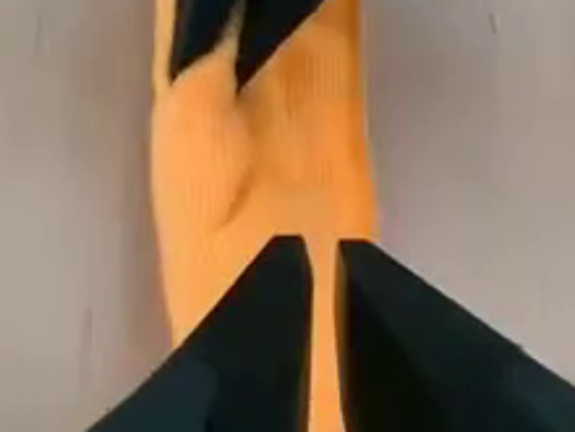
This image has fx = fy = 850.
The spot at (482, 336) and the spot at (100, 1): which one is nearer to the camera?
The spot at (482, 336).

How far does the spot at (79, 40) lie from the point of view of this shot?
0.233 m.

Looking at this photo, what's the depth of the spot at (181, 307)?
0.205 m.

